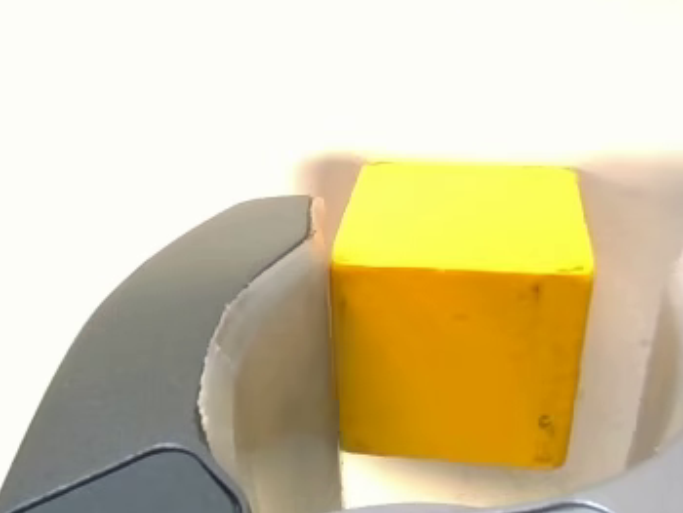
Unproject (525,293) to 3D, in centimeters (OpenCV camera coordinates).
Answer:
(2.6, 0.5, 11.0)

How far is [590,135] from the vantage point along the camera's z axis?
0.141 metres

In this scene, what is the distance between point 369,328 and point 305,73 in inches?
2.15

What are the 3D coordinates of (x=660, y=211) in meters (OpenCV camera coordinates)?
(0.060, -0.008, 0.146)

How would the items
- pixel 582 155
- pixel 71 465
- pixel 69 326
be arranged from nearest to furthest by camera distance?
pixel 71 465, pixel 582 155, pixel 69 326

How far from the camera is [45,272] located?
7.05 inches

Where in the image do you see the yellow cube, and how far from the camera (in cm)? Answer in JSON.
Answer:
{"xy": [461, 311], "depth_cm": 11.3}

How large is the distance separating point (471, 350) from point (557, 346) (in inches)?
0.49

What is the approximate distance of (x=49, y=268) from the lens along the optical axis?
17.8cm

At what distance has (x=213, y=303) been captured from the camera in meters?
0.092

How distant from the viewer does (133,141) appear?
15.8cm

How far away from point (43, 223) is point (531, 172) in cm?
10.8

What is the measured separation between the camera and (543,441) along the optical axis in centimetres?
12.0

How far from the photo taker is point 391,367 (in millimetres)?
118

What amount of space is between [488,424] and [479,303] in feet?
0.070

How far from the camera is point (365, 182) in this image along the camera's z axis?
14.1 cm

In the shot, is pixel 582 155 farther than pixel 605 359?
No

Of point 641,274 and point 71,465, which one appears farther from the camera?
point 641,274
